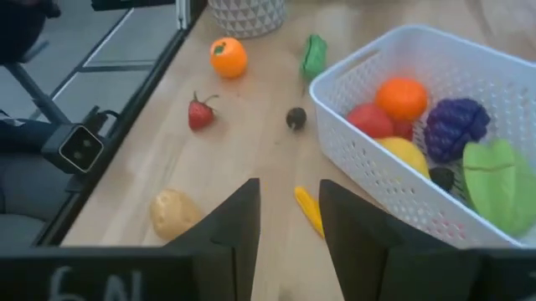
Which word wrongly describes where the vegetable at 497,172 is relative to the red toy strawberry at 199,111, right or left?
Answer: left
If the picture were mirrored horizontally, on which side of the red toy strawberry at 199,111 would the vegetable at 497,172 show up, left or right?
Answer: left
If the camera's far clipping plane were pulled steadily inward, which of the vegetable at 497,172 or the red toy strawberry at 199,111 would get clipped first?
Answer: the red toy strawberry
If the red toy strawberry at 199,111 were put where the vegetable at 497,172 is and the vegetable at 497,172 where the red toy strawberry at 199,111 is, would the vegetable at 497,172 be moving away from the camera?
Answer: yes
